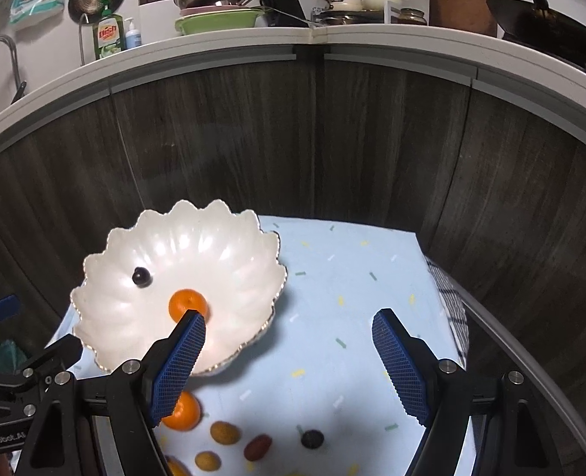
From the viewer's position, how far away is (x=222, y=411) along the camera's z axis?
22.2 centimetres

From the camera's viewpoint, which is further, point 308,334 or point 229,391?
point 308,334

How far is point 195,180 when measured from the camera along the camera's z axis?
1.807 feet

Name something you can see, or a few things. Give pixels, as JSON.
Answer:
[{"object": "green plastic dish-soap bottle", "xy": [107, 38]}]

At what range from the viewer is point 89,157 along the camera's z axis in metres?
0.391

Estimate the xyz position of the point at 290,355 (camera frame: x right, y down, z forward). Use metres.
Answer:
(-0.003, 0.131, 0.275)

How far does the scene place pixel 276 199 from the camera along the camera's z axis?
69.7 centimetres

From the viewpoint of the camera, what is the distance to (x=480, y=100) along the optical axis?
247mm

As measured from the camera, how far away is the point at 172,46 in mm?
345

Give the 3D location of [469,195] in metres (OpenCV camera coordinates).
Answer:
(0.260, -0.063, 0.322)

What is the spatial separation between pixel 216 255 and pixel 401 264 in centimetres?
27.4

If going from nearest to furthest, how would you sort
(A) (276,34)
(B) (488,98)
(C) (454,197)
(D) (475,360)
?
(B) (488,98) < (C) (454,197) < (D) (475,360) < (A) (276,34)

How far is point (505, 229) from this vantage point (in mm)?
280

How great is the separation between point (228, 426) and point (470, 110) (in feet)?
1.527

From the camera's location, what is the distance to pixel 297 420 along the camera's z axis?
21.5 cm

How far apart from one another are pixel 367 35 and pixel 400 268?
1.268 feet

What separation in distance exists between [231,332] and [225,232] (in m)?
0.155

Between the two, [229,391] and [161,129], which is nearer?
[229,391]
